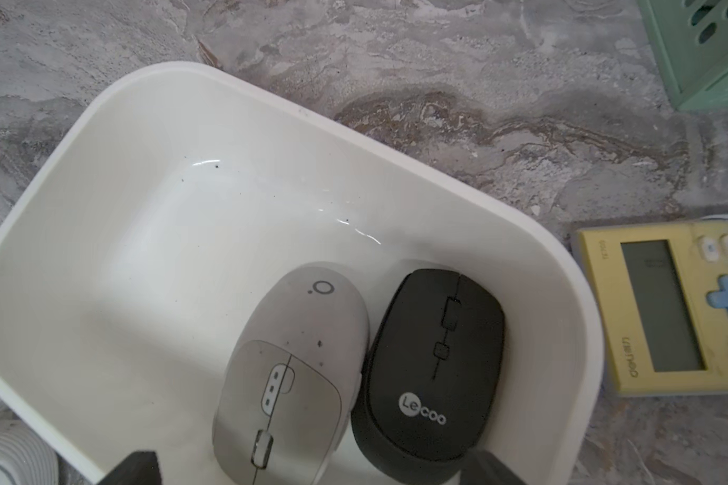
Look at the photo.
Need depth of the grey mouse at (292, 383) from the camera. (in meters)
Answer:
0.160 meters
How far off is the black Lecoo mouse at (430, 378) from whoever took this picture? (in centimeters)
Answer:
16.2 centimeters
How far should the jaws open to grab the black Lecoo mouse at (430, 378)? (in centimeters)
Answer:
6.0 centimeters
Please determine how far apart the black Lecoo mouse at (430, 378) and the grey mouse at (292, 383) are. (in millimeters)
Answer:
63 millimeters
